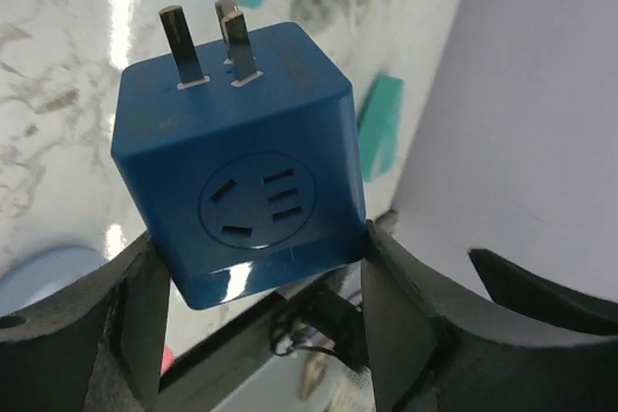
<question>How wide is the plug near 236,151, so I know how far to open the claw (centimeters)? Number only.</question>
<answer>5.6</answer>
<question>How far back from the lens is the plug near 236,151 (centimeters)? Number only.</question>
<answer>10.7</answer>
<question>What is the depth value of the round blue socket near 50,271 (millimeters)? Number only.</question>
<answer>276</answer>
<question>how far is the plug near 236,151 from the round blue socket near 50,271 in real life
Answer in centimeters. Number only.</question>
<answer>22.2</answer>
